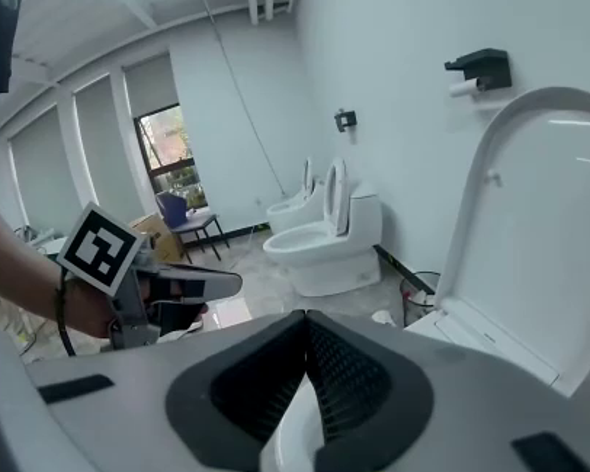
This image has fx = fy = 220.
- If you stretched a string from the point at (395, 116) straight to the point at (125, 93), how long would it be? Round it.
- Looks like 342 centimetres.
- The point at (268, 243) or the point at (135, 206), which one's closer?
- The closer one is the point at (268, 243).
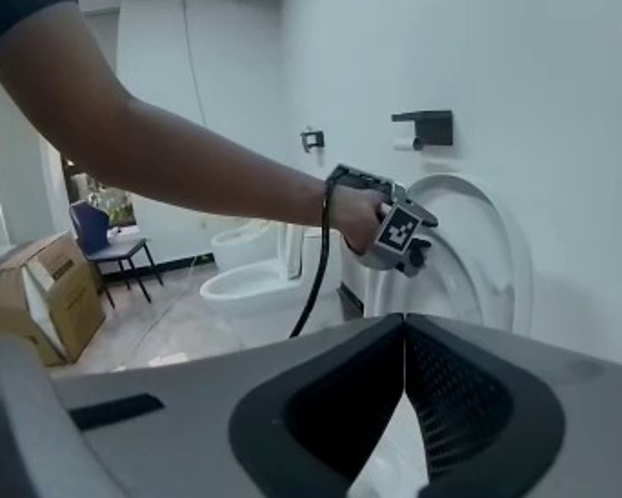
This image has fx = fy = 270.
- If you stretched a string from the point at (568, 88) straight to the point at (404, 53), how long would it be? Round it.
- Looks like 58 centimetres.
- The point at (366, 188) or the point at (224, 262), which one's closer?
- The closer one is the point at (366, 188).
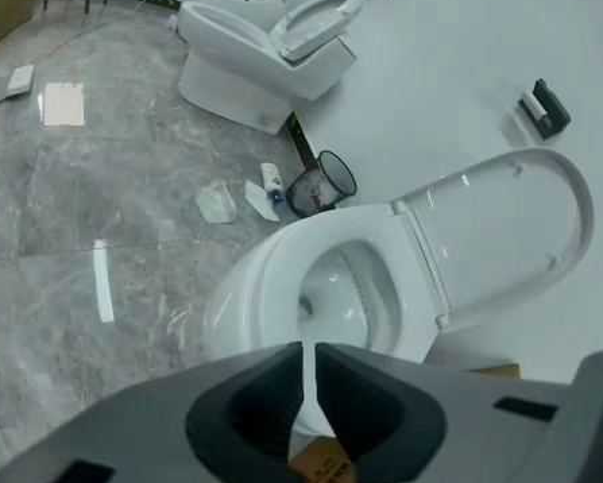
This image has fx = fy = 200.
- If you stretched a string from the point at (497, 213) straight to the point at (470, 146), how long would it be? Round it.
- Looks like 36 centimetres.
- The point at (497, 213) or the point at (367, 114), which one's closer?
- The closer one is the point at (497, 213).
